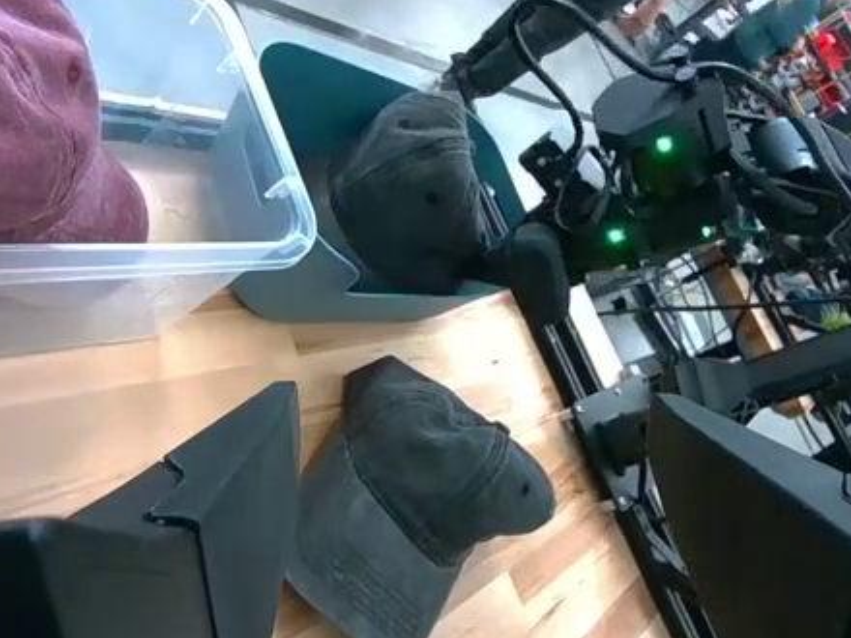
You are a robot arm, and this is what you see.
**Forward distance along the approach axis, fingertips to the cap at x=412, y=505? Answer in a sentence.**
Looking down the gripper's axis, the fingertips are behind the cap at x=412, y=505 by 27.0 centimeters.

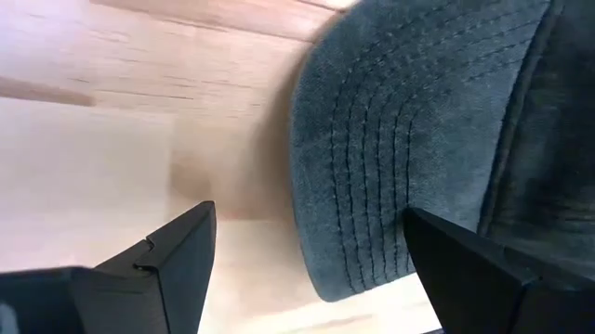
**Forward distance along the approach axis, fingertips to the stitched brim at x=363, y=158? Answer in a sentence.**
Looking down the gripper's axis, the fingertips are behind the stitched brim at x=363, y=158 by 1.7 centimeters.

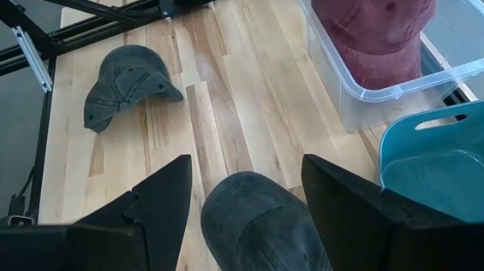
**Forward distance along the approach axis, fingertips to the dark cap at x=265, y=216? Answer in a sentence.**
Looking down the gripper's axis, the fingertips are behind the dark cap at x=265, y=216 by 19.7 centimeters.

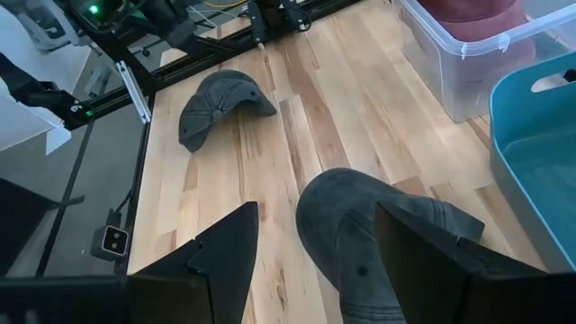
**Forward distance along the approach axis, fingertips to the bin at x=540, y=154? Answer in a sentence.**
Looking down the gripper's axis, the fingertips are behind the bin at x=540, y=154 by 24.2 centimeters.

